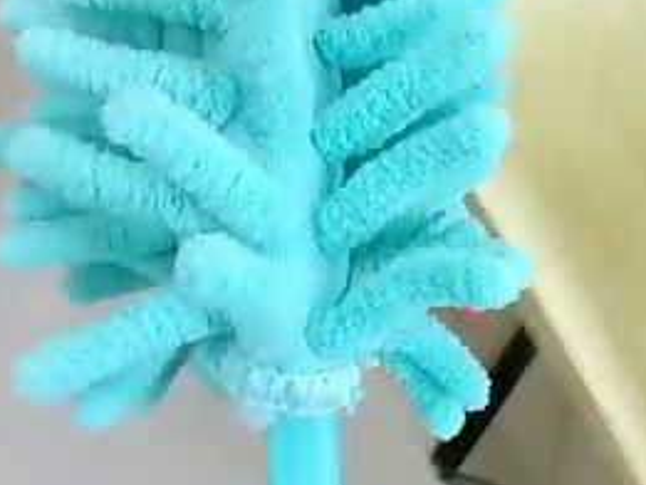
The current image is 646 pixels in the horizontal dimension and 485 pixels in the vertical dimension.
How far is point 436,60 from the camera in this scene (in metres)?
0.098

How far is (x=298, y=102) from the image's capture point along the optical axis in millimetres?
95

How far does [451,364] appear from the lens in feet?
0.353

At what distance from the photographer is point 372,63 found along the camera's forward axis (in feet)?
0.333

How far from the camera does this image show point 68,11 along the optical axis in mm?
98

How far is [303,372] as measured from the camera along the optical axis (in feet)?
0.333

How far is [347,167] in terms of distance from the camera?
10.2cm

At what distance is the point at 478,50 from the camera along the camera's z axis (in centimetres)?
9.8

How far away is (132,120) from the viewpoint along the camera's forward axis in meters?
0.087
